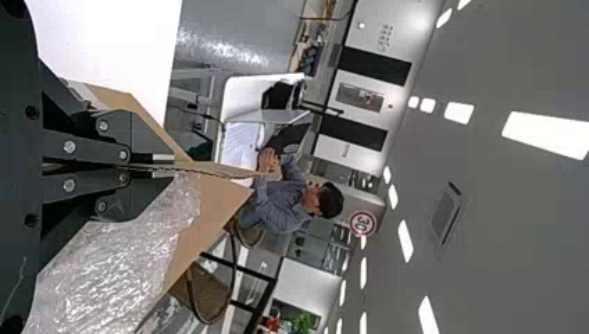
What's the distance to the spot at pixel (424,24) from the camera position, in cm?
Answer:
Roughly 891.6 centimeters
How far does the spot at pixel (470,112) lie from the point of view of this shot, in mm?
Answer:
Roughly 4367 millimeters
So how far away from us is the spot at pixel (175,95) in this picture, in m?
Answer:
Roughly 1.149 meters
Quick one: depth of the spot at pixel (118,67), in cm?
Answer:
Roughly 42.4 centimeters
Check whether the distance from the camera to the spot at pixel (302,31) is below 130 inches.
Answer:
No
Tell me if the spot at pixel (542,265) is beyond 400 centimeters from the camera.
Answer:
No
